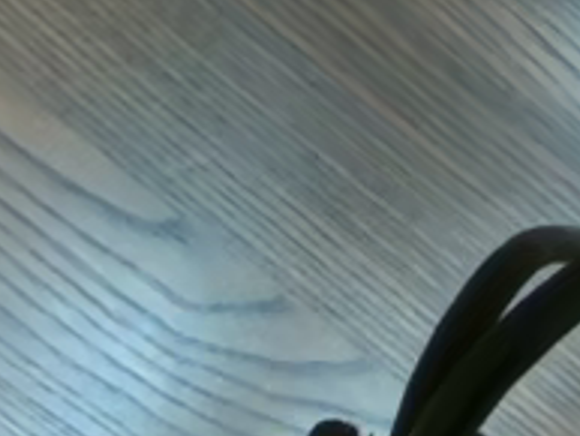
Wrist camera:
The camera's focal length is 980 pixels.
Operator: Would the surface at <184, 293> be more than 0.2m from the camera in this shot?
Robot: Yep
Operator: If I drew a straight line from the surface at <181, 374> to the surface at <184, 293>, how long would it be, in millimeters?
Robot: 27mm or so.
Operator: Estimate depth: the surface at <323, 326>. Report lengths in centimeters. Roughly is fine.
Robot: Looks like 30cm.
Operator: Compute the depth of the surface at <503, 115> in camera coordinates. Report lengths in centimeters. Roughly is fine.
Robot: It's roughly 26cm from the lens.
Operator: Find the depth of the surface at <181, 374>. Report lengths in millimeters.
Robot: It's about 312mm away.
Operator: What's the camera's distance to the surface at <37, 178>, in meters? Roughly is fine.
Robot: Estimated at 0.30m.
